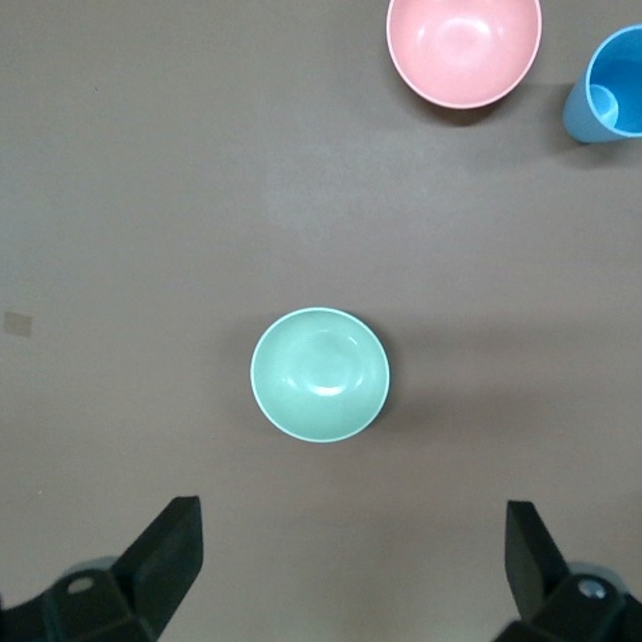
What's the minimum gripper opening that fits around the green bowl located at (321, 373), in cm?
Around 13.6 cm.
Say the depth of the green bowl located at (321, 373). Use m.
Around 0.548 m.
